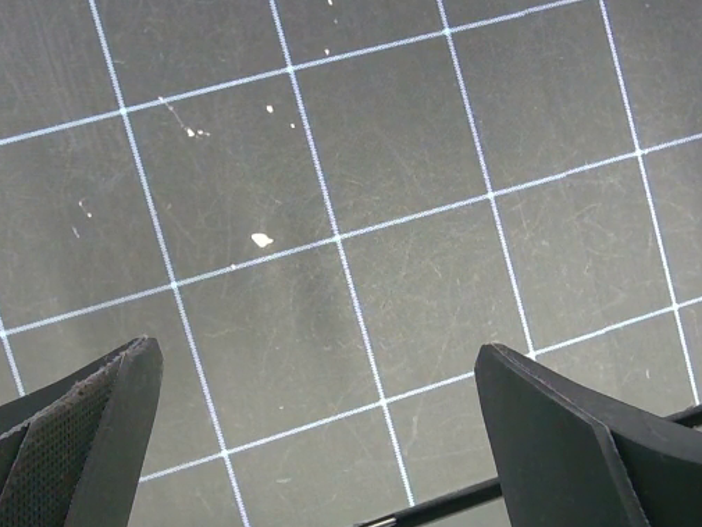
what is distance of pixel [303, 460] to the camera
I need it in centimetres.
It's about 33.9 centimetres away.
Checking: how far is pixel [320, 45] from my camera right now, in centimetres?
I'd estimate 34.5 centimetres.
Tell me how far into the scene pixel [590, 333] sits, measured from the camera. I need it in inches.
Depth: 14.6 inches.
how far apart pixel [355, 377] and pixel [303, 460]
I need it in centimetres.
Estimated: 6.2 centimetres.
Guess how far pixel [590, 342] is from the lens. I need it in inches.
Estimated at 14.6 inches.
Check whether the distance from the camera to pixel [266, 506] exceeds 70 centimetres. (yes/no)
No
